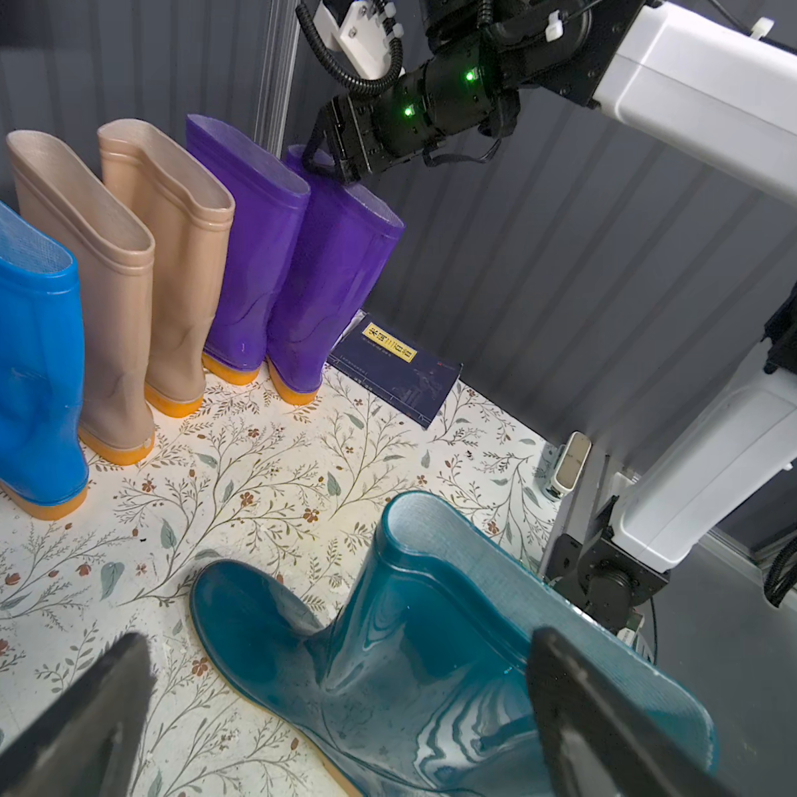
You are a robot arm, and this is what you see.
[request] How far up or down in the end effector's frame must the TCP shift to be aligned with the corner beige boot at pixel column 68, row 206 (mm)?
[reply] Move 59 millimeters up.
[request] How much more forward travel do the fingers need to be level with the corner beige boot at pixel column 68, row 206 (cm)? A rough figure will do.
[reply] Approximately 27 centimeters.
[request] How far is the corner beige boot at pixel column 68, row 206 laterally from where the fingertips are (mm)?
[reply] I'd say 187 millimeters left.
